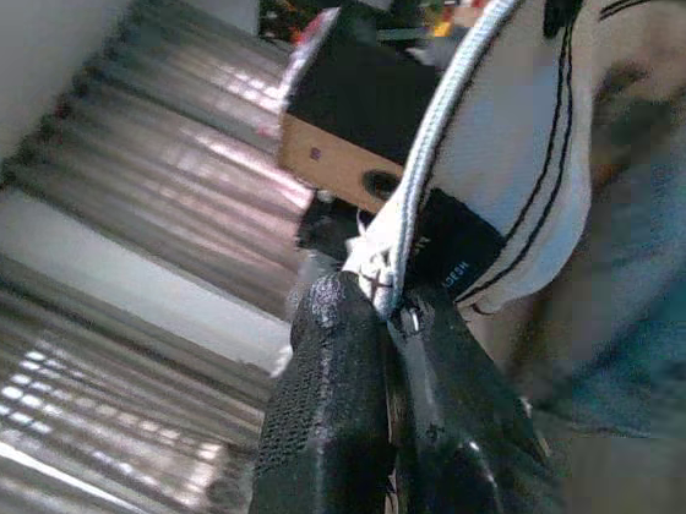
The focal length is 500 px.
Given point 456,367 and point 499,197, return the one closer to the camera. Point 456,367.
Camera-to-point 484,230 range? 4.0 in.
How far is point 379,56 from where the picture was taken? 37.0 in.
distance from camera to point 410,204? 3.3 in.
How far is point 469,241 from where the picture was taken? 3.9 in.
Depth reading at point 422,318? 3.0 in.
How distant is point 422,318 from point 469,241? 1.1 in.
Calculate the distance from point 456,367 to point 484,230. 1.6 in.
